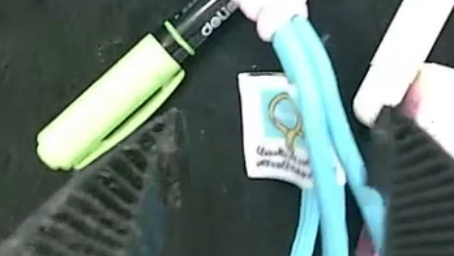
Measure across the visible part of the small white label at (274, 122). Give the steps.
Real size ≈ 3.0 cm
Edges: (270, 74), (279, 179)
Size in pixels = √((279 − 270)² + (179 − 74)²) = 105 px
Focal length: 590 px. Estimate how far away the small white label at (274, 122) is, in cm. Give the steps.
Depth = focal length × real size / size in pixels = 590 × 3.0 / 105 = 16.9 cm
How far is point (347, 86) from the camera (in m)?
0.168
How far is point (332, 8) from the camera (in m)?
0.165
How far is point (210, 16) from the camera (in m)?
0.153
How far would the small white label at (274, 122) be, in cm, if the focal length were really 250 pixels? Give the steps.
Depth = focal length × real size / size in pixels = 250 × 3.0 / 105 = 7.1 cm
